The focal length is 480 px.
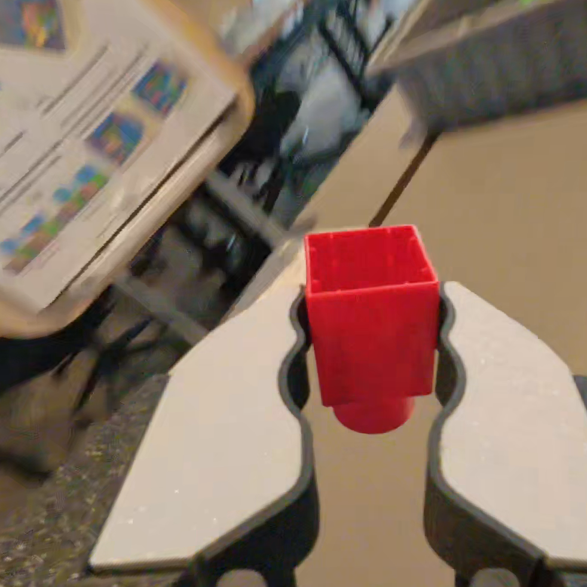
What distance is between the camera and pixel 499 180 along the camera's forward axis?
1.477 feet

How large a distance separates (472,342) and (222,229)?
315.9 centimetres

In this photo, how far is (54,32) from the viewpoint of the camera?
19.22 inches

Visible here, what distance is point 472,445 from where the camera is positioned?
0.07 metres

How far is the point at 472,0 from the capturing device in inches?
26.39

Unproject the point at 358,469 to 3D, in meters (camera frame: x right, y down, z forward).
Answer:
(0.051, 0.130, 0.339)

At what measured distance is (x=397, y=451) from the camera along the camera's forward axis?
32.8cm

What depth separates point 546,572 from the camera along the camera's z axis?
54 millimetres

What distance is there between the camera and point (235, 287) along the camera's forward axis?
2.42m

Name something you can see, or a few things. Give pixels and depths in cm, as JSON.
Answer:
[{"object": "red block", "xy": [370, 319], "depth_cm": 11.5}, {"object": "tan table", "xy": [513, 204], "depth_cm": 41.4}]

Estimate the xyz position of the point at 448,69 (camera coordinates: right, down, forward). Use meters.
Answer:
(0.174, -0.240, 0.520)

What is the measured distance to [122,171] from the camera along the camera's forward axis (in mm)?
508

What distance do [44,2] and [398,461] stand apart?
0.49 metres
